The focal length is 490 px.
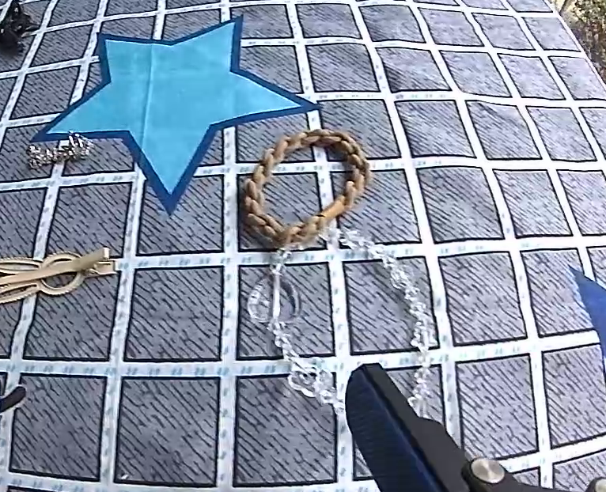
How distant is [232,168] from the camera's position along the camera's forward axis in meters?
0.203

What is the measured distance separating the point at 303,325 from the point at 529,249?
104 mm

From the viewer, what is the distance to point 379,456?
0.098 meters

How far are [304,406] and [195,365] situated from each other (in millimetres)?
40

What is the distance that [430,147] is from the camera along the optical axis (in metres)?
0.215

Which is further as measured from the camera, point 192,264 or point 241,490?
point 192,264

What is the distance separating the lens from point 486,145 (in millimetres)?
223

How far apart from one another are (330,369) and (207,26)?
20.0 cm

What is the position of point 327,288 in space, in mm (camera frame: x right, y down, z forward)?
(9, 15, 179)

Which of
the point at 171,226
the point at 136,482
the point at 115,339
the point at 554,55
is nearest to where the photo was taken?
the point at 136,482

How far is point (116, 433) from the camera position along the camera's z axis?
0.475 feet

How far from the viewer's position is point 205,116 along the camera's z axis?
8.59 inches

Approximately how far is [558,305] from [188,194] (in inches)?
6.35

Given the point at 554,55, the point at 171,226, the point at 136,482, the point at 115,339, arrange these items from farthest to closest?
the point at 554,55 > the point at 171,226 > the point at 115,339 > the point at 136,482

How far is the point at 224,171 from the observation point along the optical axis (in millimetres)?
201

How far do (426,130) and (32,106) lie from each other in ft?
0.651

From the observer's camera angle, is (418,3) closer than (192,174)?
No

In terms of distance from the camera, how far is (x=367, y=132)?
21.8cm

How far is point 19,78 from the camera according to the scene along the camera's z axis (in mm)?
228

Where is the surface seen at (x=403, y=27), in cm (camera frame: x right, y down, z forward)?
(6.5, -12.5, 26.4)

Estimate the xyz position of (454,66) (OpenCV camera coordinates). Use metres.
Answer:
(0.089, -0.096, 0.249)

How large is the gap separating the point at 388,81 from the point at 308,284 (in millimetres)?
121
